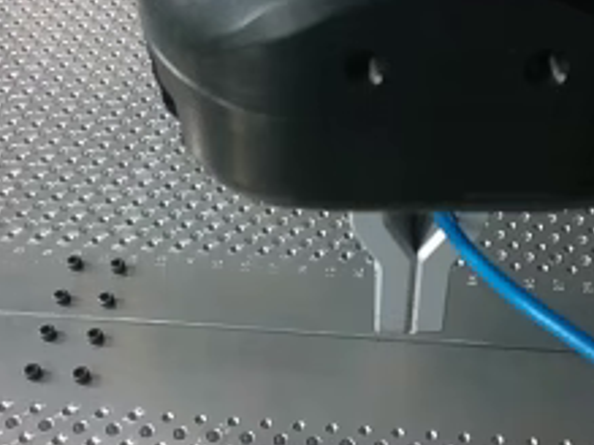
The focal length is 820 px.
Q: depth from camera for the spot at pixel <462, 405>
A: Roughly 0.497 m
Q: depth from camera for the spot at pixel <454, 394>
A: Roughly 0.503 m
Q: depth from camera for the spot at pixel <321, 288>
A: Roughly 0.565 m
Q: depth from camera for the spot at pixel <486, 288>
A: Roughly 0.560 m
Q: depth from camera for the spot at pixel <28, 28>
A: Roughly 0.787 m
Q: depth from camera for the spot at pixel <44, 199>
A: Roughly 0.632 m
